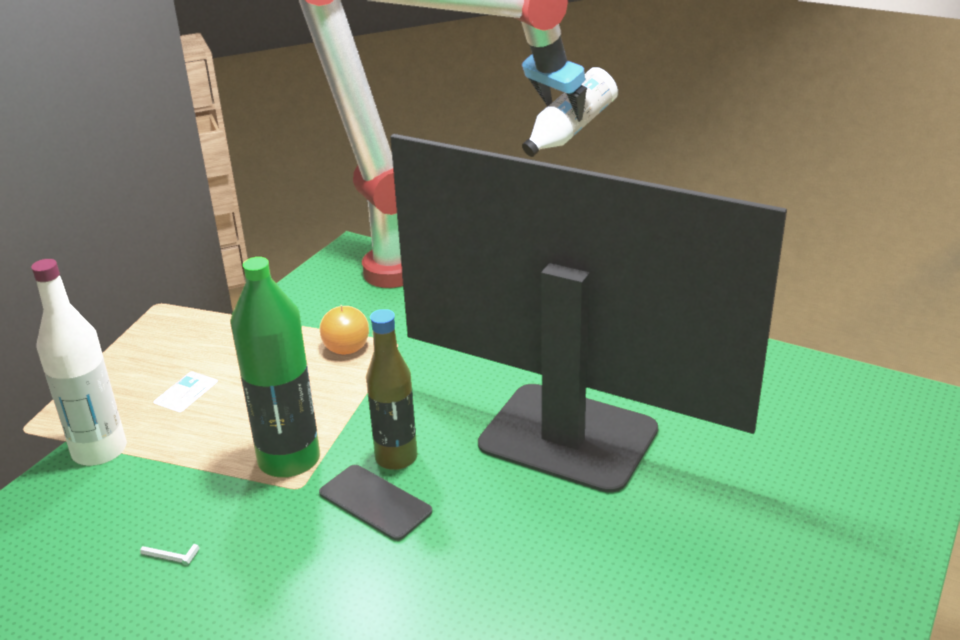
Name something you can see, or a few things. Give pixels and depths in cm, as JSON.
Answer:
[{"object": "bottle", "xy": [390, 397], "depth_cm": 137.7}]

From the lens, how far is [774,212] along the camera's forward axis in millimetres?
1164

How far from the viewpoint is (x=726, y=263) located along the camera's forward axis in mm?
1224

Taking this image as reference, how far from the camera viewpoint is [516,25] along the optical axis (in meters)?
5.066

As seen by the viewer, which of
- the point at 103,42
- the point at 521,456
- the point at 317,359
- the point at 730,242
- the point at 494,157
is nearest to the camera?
the point at 730,242

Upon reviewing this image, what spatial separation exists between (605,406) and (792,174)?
2.362 metres

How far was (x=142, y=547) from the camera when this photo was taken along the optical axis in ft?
4.346

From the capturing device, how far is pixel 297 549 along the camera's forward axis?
1.325 m

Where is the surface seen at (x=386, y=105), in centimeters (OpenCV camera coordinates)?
(-37.8, -86.6, 427.1)

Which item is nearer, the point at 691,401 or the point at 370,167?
the point at 691,401

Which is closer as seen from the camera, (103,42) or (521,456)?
(521,456)

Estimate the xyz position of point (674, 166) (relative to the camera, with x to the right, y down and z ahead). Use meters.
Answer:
(0.682, -0.539, 3.710)

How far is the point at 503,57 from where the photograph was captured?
4698 mm

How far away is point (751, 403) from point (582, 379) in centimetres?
22.1

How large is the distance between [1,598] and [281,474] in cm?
36.9

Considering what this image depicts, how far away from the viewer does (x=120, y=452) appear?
4.889ft

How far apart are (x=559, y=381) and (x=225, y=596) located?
49.9cm

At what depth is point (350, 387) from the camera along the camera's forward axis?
160.3cm
